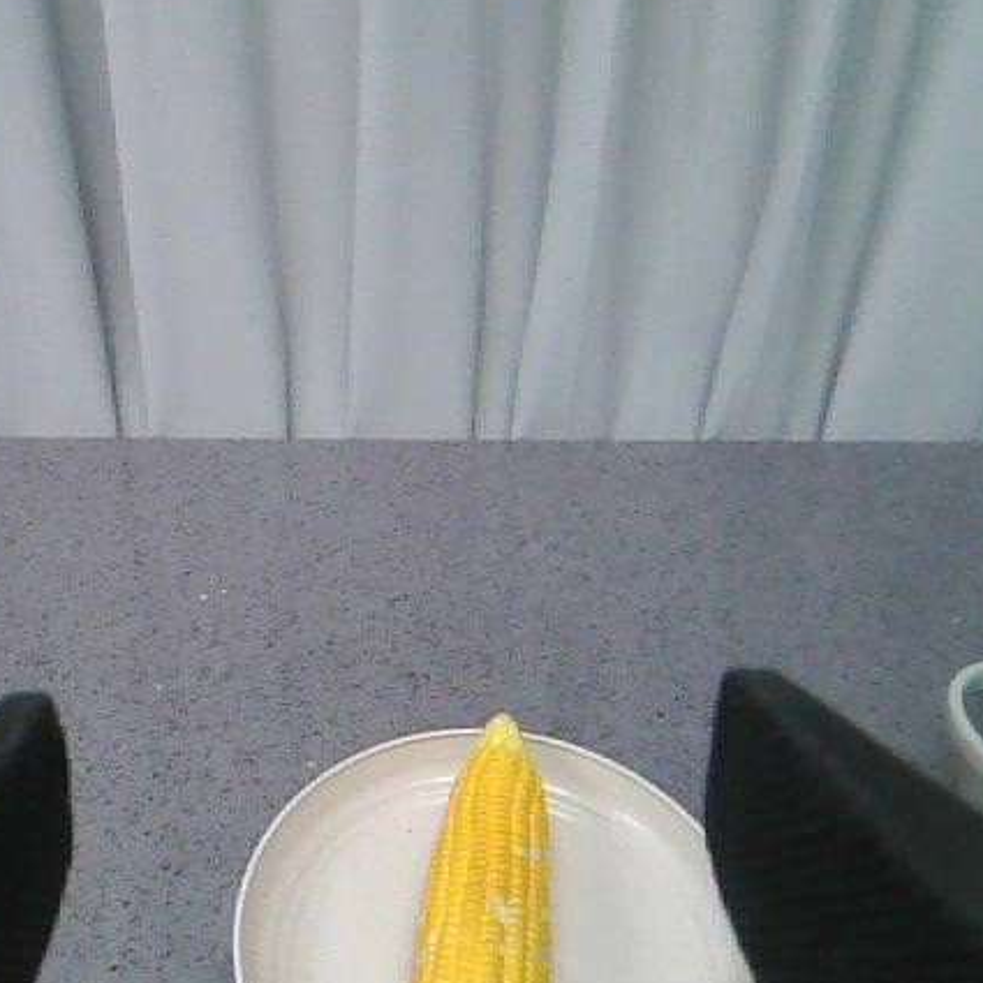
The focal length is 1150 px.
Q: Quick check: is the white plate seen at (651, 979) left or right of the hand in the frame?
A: Right.
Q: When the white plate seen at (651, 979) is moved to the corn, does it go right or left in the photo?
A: Left.
